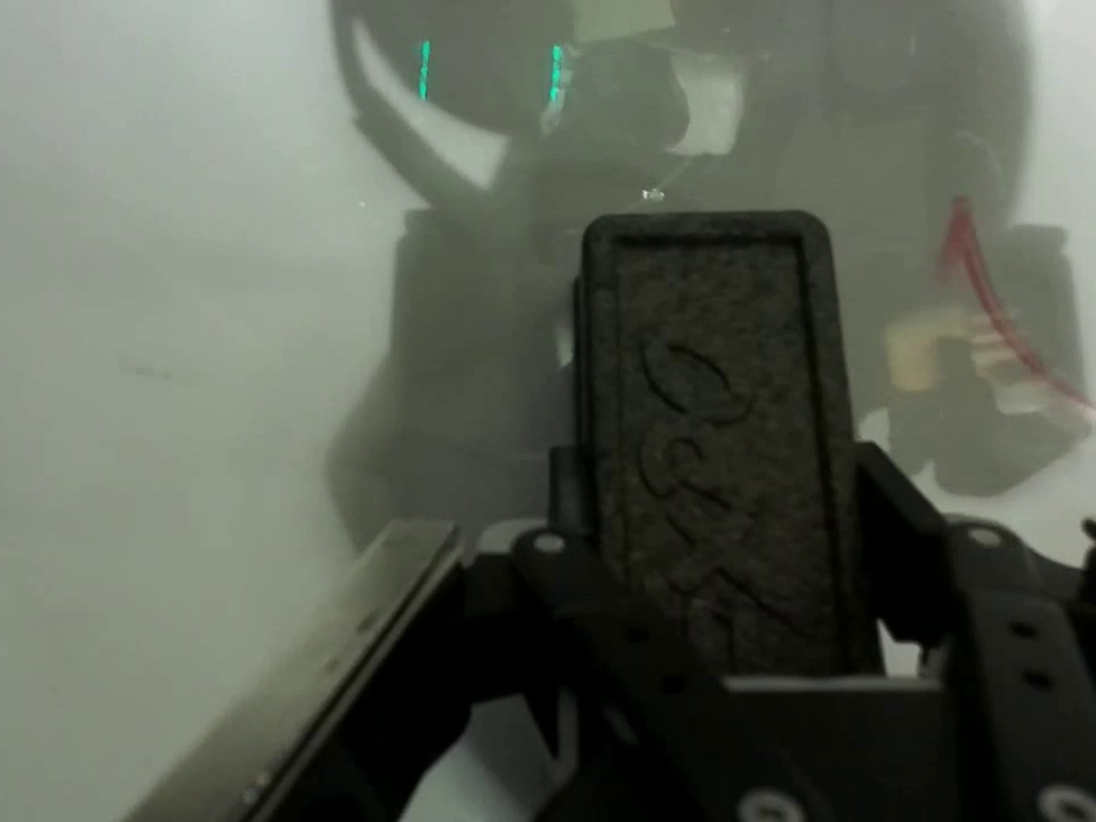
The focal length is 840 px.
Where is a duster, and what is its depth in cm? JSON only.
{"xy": [724, 376], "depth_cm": 15.7}
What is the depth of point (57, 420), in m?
0.18
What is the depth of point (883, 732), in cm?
8.9
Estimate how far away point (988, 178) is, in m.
0.21
